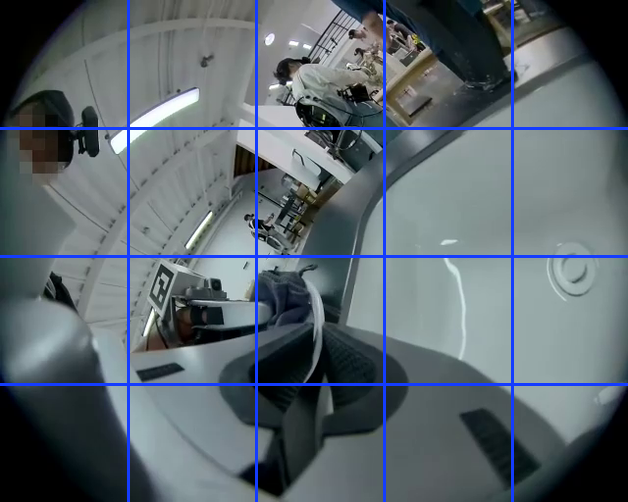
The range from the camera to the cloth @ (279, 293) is 0.15 meters.
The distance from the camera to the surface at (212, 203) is 3.36 meters.
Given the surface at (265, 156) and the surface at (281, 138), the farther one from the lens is the surface at (265, 156).
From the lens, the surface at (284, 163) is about 3.13 meters away.
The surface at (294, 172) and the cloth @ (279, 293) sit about 3.68 meters from each other.
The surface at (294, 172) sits 3.26 meters from the camera.
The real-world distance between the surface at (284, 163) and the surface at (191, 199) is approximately 2.27 meters.
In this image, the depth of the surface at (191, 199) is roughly 2.62 meters.
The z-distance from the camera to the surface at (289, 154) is 3.12 meters.
